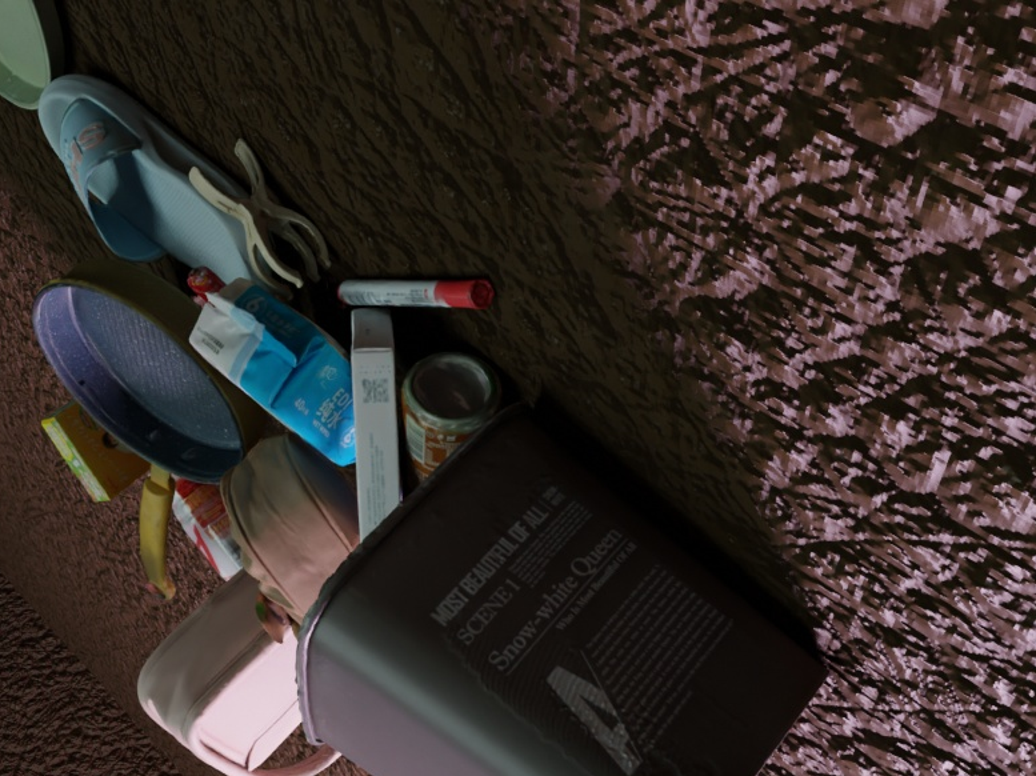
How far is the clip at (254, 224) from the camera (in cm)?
76.2
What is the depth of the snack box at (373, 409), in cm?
74.6
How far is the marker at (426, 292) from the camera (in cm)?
70.5
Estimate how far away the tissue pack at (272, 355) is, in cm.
80.2
